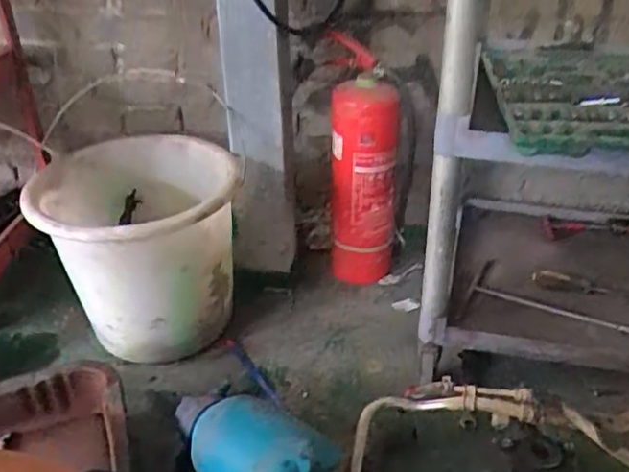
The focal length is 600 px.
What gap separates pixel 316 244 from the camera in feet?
4.216

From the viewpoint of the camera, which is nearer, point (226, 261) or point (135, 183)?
point (226, 261)

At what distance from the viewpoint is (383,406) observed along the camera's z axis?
2.839 feet

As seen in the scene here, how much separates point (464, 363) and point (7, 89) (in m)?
0.969

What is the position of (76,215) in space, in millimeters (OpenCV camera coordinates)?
(-415, -36, 1083)

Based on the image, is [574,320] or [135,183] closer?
[574,320]

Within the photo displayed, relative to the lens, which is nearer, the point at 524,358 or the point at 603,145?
the point at 603,145

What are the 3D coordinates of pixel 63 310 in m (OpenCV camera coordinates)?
(-0.454, 0.135, 1.128)

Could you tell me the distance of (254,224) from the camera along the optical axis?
120.9 cm

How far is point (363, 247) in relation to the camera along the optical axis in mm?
1189

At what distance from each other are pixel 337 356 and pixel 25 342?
0.563m

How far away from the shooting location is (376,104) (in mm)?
1011

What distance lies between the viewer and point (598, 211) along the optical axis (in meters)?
1.187

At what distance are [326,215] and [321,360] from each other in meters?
0.422

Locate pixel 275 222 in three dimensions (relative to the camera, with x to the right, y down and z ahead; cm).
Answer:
(-7.7, -2.8, 120.6)

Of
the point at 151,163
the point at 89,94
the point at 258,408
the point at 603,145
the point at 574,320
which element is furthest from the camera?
the point at 89,94

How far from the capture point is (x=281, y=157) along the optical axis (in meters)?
1.028

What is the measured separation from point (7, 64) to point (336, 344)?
2.564ft

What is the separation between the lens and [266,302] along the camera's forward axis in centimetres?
119.1

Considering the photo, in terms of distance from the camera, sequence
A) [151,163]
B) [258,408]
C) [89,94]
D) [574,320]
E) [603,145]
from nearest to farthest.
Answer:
[603,145]
[258,408]
[574,320]
[151,163]
[89,94]

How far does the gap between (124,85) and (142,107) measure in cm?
5.1

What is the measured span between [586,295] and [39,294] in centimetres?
97.1

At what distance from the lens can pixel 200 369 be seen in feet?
3.367
